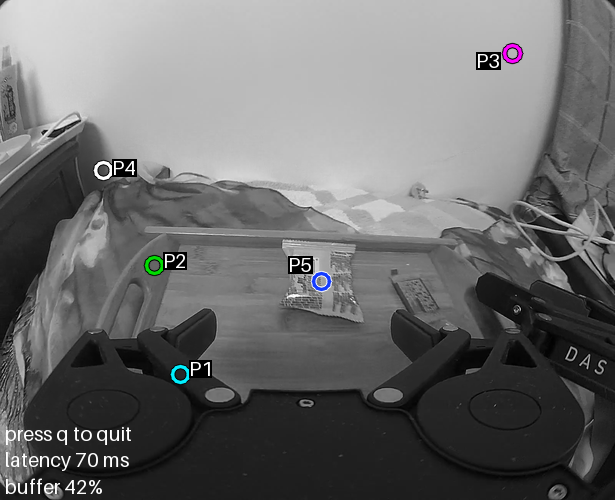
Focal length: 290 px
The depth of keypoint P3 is thirty-five centimetres.
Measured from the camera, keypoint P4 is forty-six centimetres away.
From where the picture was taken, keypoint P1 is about seven centimetres away.
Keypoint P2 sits twenty-five centimetres from the camera.
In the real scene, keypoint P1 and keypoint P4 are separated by fifty-seven centimetres, point to point.
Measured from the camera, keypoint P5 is twenty-six centimetres away.
